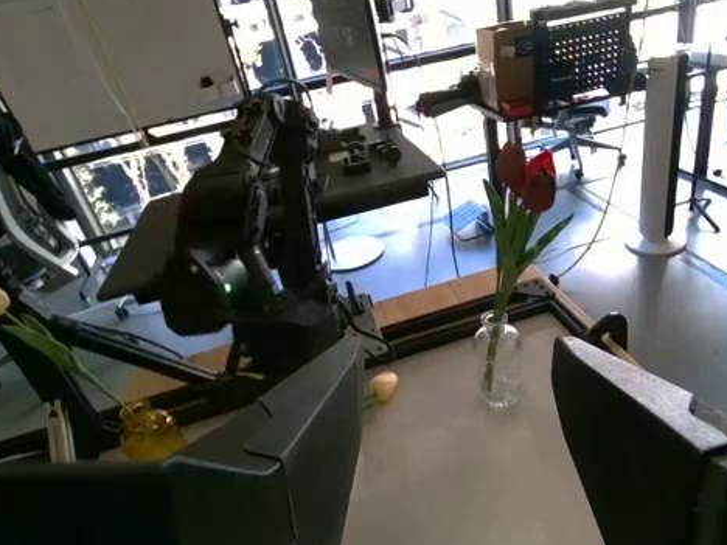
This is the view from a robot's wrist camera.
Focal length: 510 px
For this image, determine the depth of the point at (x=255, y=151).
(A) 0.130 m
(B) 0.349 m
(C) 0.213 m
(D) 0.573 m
D
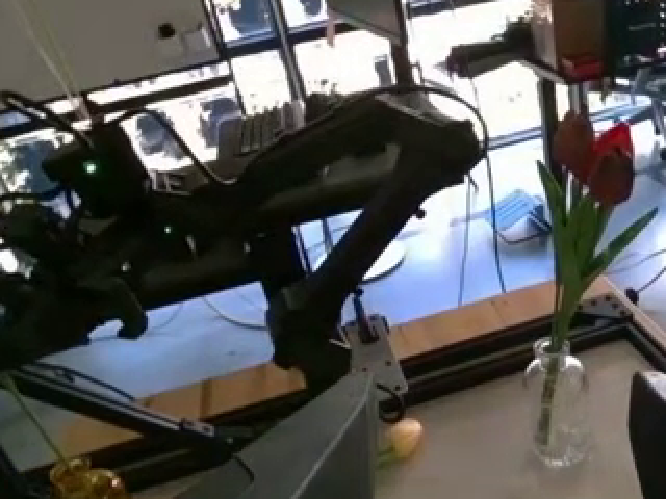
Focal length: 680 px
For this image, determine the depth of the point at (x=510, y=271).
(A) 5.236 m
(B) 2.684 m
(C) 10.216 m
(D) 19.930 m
B
